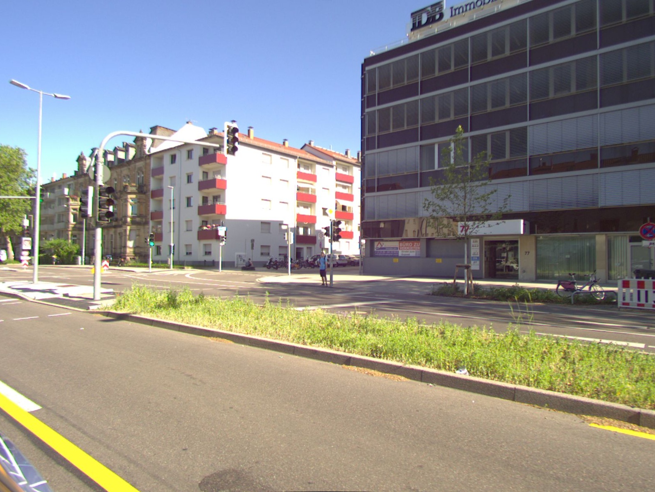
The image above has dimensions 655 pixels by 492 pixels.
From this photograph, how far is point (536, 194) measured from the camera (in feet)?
80.0

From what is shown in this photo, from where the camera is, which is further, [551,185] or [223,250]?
[223,250]

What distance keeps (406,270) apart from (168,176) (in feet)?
113

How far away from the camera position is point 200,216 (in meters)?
46.2

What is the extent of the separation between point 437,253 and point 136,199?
41340 millimetres

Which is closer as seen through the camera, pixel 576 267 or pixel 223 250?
pixel 576 267

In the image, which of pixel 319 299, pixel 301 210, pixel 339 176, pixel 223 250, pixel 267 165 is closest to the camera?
pixel 319 299

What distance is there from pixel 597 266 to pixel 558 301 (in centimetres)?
1001

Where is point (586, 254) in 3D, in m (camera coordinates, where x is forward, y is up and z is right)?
(23.68, -0.46, 15.06)

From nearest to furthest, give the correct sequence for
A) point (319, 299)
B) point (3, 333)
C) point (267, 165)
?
point (3, 333) < point (319, 299) < point (267, 165)

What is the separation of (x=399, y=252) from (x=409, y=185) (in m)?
4.97

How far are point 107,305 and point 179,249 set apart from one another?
38944 millimetres

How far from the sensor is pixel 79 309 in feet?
36.3

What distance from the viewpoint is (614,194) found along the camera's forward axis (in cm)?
2195

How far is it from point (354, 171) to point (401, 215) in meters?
33.8

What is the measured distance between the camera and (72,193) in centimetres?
6906

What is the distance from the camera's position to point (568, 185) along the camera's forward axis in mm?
23350

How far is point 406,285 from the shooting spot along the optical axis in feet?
75.4

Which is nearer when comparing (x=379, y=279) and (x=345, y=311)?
(x=345, y=311)

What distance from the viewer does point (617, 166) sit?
72.5 ft

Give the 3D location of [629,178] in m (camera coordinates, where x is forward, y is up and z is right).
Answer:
(21.59, 3.44, 16.03)

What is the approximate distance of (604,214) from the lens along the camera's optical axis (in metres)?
22.5

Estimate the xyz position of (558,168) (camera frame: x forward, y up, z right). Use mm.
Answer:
(23870, 4389, 13546)
